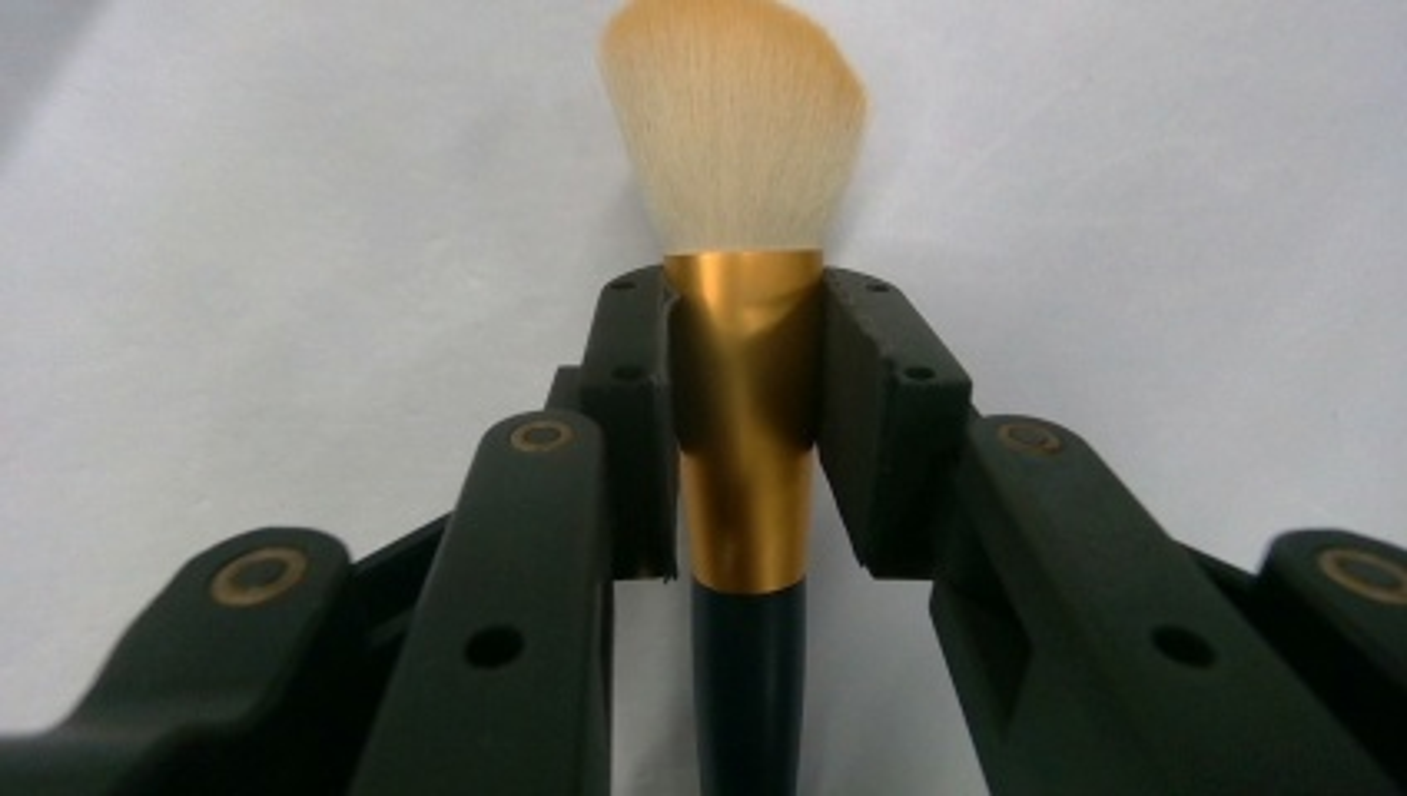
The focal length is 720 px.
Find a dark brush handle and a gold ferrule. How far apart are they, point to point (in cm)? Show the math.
Dark brush handle: pixel (748, 625), depth ~ 10.6 cm
Gold ferrule: pixel (744, 333), depth ~ 10.2 cm
Offset in the image plane ~ 4.3 cm
Depth offset = 10.6 - 10.2 = 0.4 cm
Total distance = sqrt(offset in the image plane**2 + depth offset**2) = sqrt(4.3**2 + 0.4**2) = 4.3 cm
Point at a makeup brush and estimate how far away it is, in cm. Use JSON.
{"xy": [735, 87], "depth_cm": 9.5}
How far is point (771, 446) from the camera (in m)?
0.104
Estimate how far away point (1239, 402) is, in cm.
12.9
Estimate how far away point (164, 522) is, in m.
0.126
